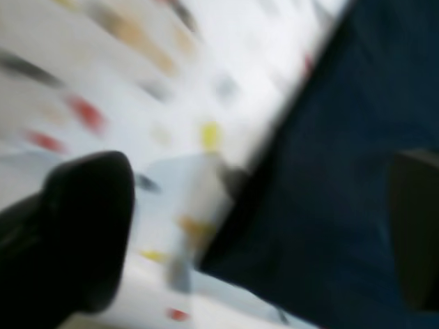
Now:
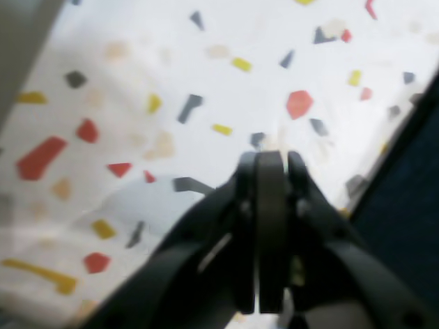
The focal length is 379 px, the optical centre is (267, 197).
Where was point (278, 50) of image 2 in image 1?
out of view
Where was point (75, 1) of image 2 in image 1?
out of view
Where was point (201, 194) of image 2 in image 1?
[42, 85]
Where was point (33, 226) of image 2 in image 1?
out of view
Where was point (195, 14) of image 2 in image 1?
out of view
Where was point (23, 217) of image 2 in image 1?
out of view
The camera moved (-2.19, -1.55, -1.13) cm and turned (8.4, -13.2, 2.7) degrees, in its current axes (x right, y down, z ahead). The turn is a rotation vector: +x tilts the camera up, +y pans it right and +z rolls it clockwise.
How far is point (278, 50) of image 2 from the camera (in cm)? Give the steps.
Match in image 1: out of view, so can't triangulate
Estimated depth ≈ 17.3 cm
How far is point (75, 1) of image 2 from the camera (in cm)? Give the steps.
Match in image 1: out of view, so can't triangulate
Estimated depth ≈ 14.8 cm
